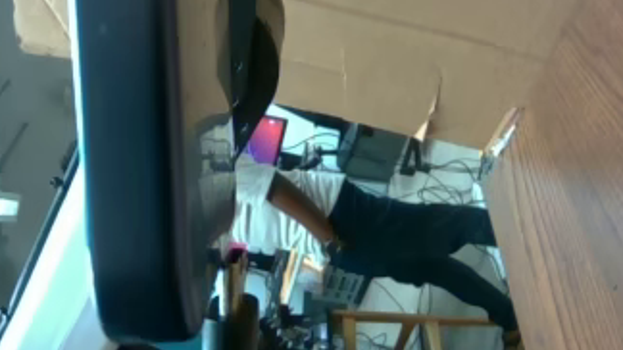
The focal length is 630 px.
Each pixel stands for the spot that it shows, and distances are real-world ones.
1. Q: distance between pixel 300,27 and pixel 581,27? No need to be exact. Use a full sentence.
Measured in 3D, the distance from pixel 300,27 to pixel 581,27 is 0.32 m.
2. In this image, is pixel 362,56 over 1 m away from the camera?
no
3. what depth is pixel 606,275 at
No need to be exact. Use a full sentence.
The distance between the camera and pixel 606,275 comes out to 0.58 m.
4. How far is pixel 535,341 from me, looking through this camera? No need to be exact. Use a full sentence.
Relative to the camera, pixel 535,341 sits at a depth of 0.67 m.
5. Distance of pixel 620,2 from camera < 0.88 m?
yes
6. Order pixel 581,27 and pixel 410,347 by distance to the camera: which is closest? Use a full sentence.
Comparing pixel 581,27 with pixel 410,347, the nearer to the camera is pixel 581,27.
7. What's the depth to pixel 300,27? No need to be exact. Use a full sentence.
The distance between the camera and pixel 300,27 comes out to 0.78 m.
